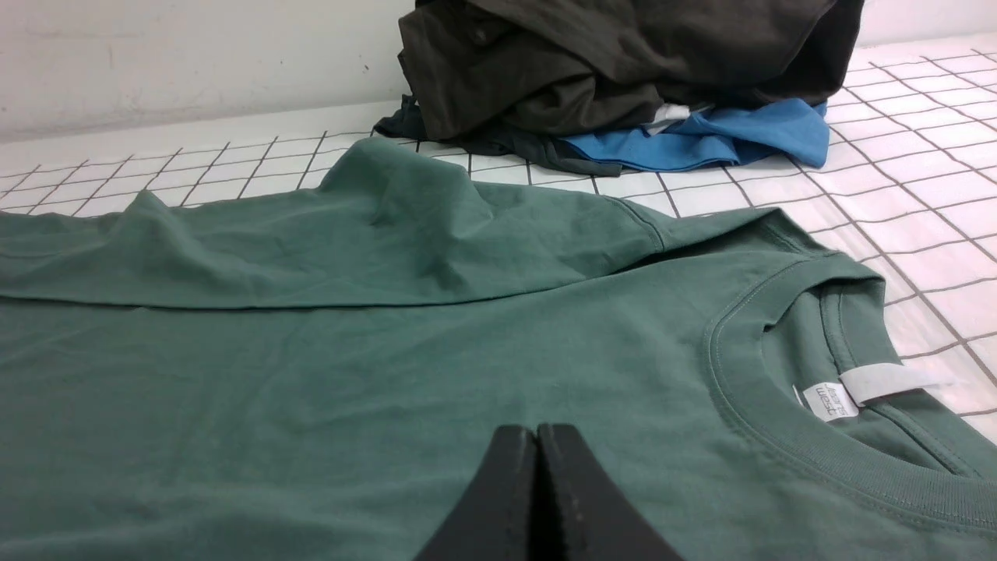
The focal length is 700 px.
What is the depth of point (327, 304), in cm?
42.5
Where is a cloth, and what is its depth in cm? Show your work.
Pixel: (732, 137)
Opposite edges: (565, 140), (829, 132)
Span in the image = sqrt((829 - 565)^2 + (140 - 132)^2) = 264 px
Actual span: about 19.5 cm
Depth = focal length * actual span / span in the image = 700 * 19.5 / 264 = 51.7 cm
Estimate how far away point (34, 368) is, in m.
0.41
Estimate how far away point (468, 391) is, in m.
0.35
